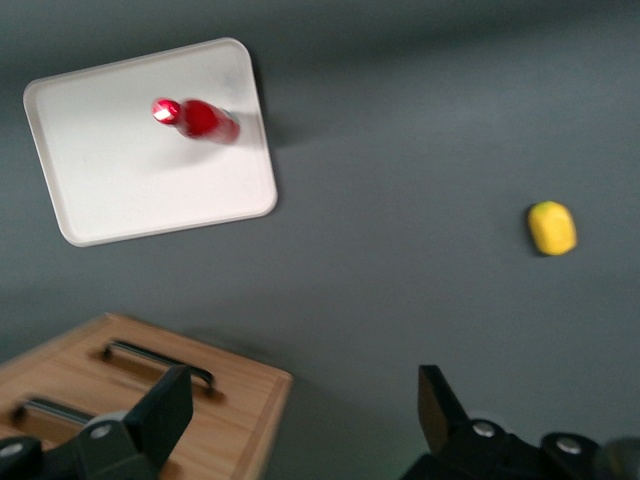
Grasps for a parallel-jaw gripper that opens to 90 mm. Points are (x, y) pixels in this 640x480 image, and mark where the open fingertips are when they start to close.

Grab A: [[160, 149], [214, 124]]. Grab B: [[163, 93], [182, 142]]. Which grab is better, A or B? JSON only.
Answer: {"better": "B", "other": "slips"}

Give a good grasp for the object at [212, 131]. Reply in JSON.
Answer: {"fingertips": [[180, 140], [190, 96]]}

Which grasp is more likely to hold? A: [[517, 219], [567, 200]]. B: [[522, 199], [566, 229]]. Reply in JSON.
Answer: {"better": "A", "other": "slips"}

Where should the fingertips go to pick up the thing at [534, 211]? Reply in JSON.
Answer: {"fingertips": [[528, 249], [565, 203]]}

